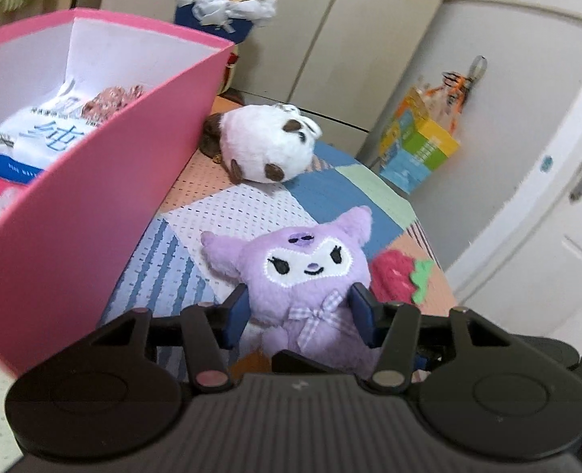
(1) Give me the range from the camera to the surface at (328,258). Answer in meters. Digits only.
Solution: 0.160
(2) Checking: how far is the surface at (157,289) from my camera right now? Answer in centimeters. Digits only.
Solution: 17.1
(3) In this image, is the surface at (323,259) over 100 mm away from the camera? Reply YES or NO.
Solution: YES
